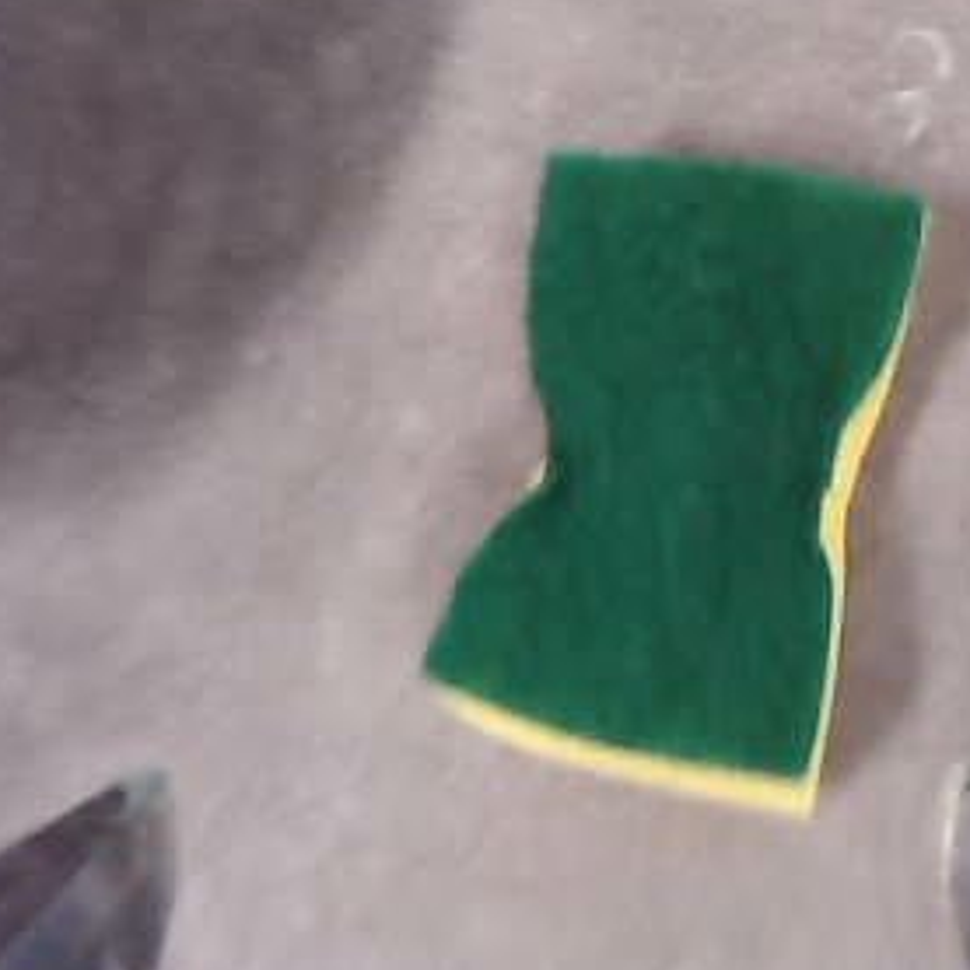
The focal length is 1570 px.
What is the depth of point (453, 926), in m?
0.28
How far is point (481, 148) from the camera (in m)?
0.31
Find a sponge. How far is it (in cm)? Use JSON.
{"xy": [646, 625], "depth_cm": 25.0}
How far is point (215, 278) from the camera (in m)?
0.32
